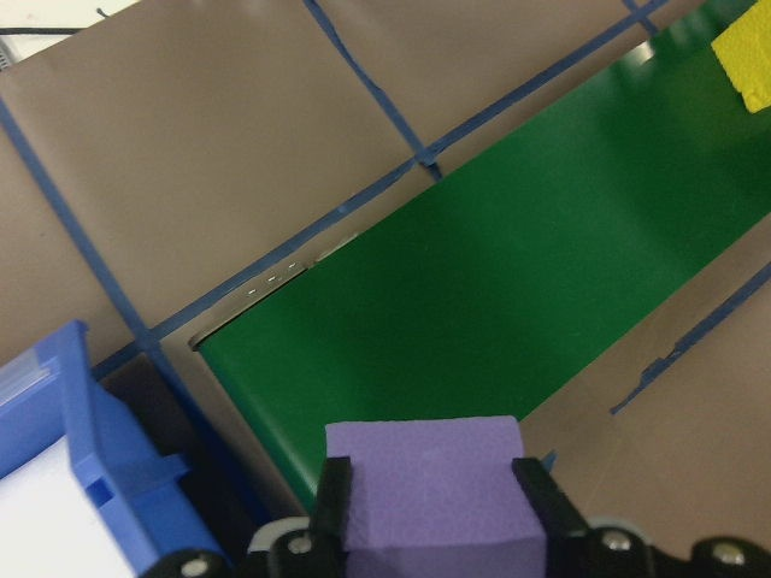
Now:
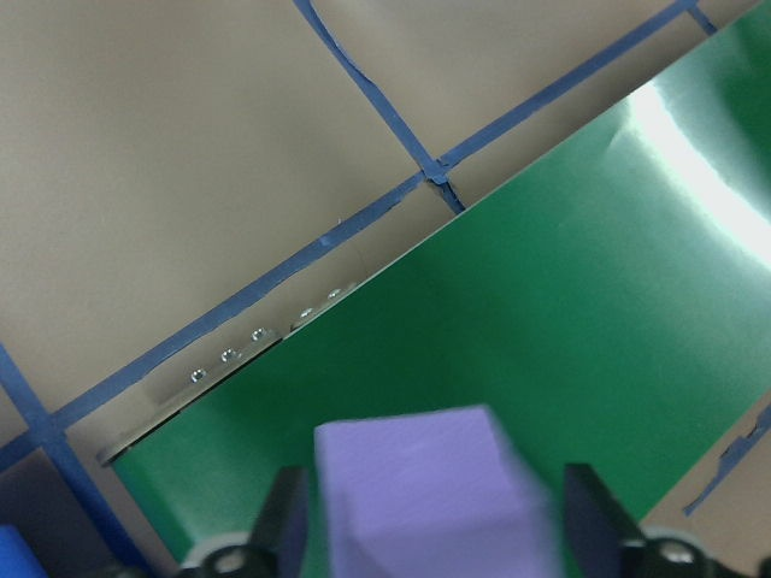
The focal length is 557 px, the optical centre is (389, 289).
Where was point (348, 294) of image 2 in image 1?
[354, 241]
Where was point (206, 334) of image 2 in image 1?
[256, 275]
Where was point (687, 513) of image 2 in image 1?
[612, 413]
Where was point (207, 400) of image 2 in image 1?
[261, 309]
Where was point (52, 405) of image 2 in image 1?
[150, 323]
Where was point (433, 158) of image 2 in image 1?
[424, 146]
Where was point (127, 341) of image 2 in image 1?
[201, 280]
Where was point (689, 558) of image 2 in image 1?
on the gripper
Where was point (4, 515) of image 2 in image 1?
[121, 396]
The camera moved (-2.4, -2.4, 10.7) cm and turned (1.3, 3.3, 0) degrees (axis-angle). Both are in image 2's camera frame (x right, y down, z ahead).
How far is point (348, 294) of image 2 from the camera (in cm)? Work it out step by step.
Same point in image 1: (354, 241)
Lens distortion: small
With the camera's turn undone = (354, 241) rotated by (-1.3, -3.3, 0) degrees = (322, 253)
Shift in y = 253 - 294 = -41 px
Pixels from centre = 253 - 289 = -36 px
Depth = (focal length * move down - pixels from centre * move ahead) / shift = (557 * (-2.4) - (-36) * 10.7) / (-41) = (-1336.8 - (-385.2)) / (-41) = -951.6 / (-41) = 23.2 cm
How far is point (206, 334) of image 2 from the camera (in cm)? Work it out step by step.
Same point in image 1: (256, 275)
Lens distortion: small
With the camera's turn undone = (256, 275) rotated by (-1.3, -3.3, 0) degrees = (222, 288)
Shift in y = 288 - 334 = -46 px
Pixels from centre = 288 - 289 = -1 px
Depth = (focal length * move down - pixels from centre * move ahead) / shift = (557 * (-2.4) - (-1) * 10.7) / (-46) = (-1336.8 - (-10.7)) / (-46) = -1326.1 / (-46) = 28.8 cm
